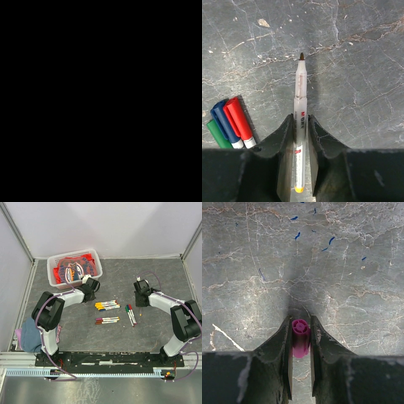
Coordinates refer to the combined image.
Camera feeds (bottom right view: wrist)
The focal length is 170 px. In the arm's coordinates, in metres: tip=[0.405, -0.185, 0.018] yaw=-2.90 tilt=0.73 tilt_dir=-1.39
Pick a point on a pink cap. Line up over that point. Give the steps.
Pink cap: at (300, 340)
Where the gripper would land: (302, 319)
Error right in the picture ≈ -0.002 m
Error up in the picture ≈ -0.009 m
Picture right, in the arm's axes = (cos(yaw), sin(yaw)) = (cos(-2.90), sin(-2.90)) = (-0.971, -0.239)
Picture up, in the arm's axes = (-sin(yaw), cos(yaw)) = (0.239, -0.971)
Move = error right × picture right + error up × picture up = -0.002 × (-0.971, -0.239) + (-0.009) × (0.239, -0.971) = (0.000, 0.009) m
Goal = tip + move = (0.405, -0.185) + (0.000, 0.009) = (0.405, -0.176) m
Distance to move = √(0.000² + 0.009²) = 0.009 m
Lined up already (within 0.02 m)? 0.009 < 0.02, so yes
